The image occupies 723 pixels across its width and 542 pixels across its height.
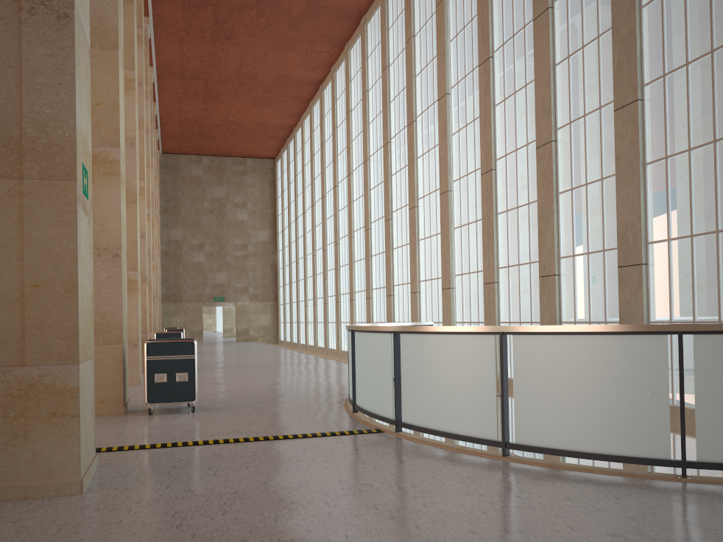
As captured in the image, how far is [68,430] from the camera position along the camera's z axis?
23.6ft

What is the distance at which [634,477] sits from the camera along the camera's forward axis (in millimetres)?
7415

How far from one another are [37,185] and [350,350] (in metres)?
7.52

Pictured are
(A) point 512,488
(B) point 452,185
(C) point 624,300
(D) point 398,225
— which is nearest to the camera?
(A) point 512,488

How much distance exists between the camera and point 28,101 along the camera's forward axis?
7358mm

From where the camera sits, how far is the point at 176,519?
6.15 meters

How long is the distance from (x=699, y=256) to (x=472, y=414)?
6.44 m

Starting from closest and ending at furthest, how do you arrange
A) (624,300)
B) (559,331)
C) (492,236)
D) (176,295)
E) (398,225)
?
1. (559,331)
2. (624,300)
3. (492,236)
4. (398,225)
5. (176,295)

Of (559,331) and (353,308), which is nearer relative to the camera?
(559,331)

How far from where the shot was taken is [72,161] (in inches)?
293

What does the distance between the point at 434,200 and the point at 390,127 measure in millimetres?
6466

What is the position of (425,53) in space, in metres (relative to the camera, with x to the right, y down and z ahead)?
(2.52, -8.57, 26.27)

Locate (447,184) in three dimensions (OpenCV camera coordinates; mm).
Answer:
(3093, -3106, 23707)

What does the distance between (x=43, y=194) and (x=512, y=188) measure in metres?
14.6

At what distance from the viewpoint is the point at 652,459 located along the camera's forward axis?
744 centimetres

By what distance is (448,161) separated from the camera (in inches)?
933

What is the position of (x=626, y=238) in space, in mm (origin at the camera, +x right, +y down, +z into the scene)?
(5799, -712, 14339)

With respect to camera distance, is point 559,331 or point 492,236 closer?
point 559,331

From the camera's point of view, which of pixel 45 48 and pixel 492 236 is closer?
pixel 45 48

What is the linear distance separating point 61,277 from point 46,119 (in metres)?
1.78

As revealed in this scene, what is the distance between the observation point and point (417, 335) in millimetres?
10107

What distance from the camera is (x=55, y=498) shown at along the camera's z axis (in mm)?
6978

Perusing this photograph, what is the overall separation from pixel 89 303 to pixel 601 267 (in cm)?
1156
